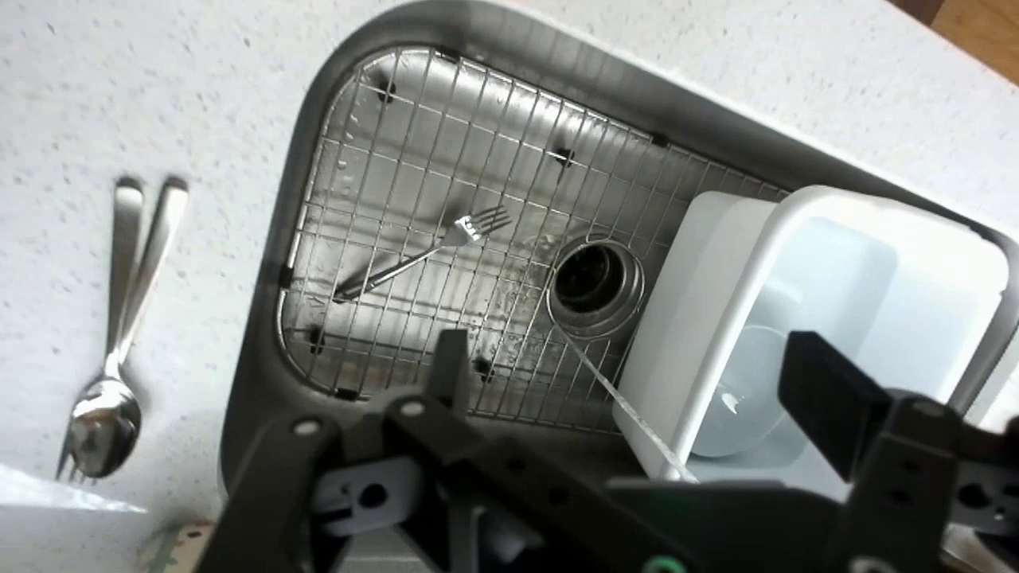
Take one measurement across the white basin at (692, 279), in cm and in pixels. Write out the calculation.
True size ~ 32.1 cm
Opposite edges: (658, 284), (955, 388)
Size in the image = sqrt((955 - 658)**2 + (388 - 284)**2) = 315 px
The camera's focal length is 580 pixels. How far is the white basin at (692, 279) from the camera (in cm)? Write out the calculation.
Distance = focal length * true size / size in the image = 580 * 32.1 / 315 = 59.1 cm
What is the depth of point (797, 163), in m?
0.526
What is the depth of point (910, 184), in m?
0.457
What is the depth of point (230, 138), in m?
0.298
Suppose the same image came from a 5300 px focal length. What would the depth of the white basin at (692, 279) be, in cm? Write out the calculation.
Distance = focal length * true size / size in the image = 5300 * 32.1 / 315 = 540.1 cm
